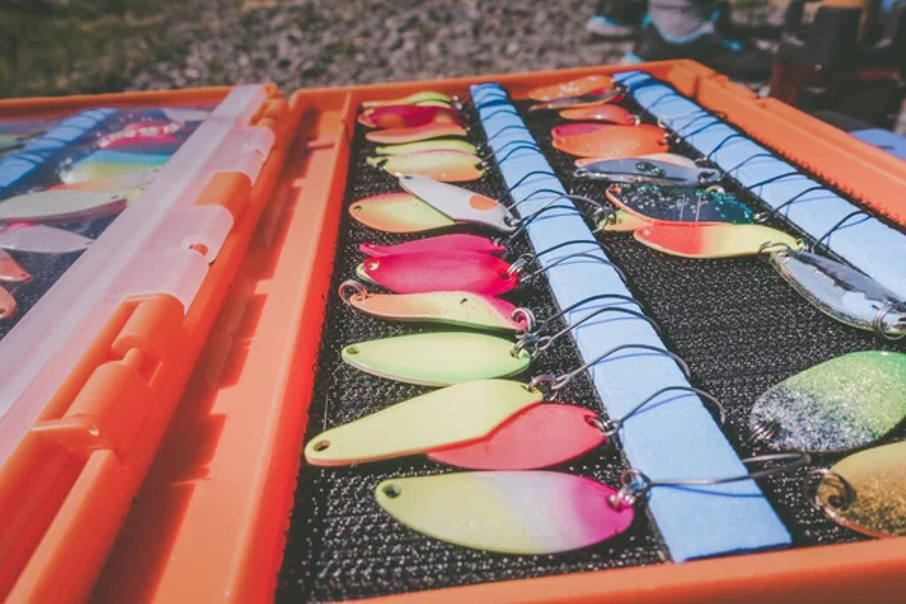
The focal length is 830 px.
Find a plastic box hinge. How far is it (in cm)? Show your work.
Position in the image: (121, 382)
Opposite edges: (74, 450), (175, 299)
Apparent span = √((175 − 74)² + (450 − 299)²) = 182 px
True span ≈ 2.7 cm
Distance = focal length × true span ÷ apparent span = 830 × 2.7 ÷ 182 = 12.3 cm
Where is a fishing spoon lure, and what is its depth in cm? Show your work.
Position in the image: (532, 506)
Opposite edges: (387, 512), (807, 461)
Apparent span = √((807 − 387)² + (512 − 461)²) = 423 px
True span ≈ 5.9 cm
Distance = focal length × true span ÷ apparent span = 830 × 5.9 ÷ 423 = 11.6 cm
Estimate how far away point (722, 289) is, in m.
0.162
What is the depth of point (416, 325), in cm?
15.6
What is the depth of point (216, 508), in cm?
12.3
